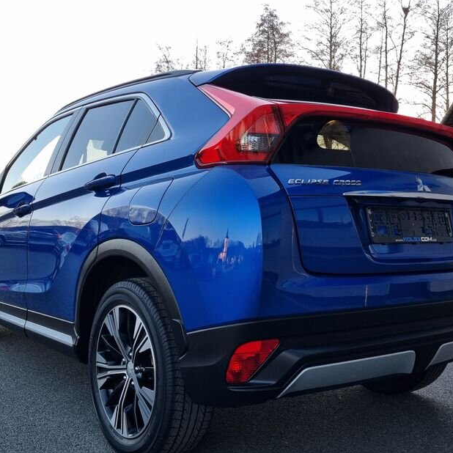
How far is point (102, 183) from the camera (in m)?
2.22
